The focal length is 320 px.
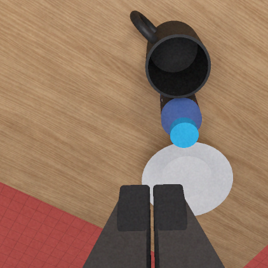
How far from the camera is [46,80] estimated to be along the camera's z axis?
1.463ft

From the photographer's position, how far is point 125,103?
455 mm

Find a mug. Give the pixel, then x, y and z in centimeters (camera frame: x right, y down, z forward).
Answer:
(173, 57), at (5.2, -10.0, 41.7)

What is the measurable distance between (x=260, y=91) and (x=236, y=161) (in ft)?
0.384

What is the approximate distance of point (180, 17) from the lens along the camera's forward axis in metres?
0.397

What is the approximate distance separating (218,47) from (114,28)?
0.137 metres

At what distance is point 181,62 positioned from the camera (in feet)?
1.375

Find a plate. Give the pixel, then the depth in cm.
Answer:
[193,172], 49.8 cm

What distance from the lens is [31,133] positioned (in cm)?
48.6

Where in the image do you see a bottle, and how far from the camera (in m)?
(181, 119), 0.335 m

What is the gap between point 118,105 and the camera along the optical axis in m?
0.457

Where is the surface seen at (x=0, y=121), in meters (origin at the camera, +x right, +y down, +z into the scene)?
(-0.194, -0.018, 0.479)

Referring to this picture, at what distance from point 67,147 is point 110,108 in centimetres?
9.4

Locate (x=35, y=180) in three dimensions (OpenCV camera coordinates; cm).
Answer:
(-15.6, 7.4, 52.5)

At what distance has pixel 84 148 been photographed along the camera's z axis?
493mm

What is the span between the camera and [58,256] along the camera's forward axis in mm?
1542
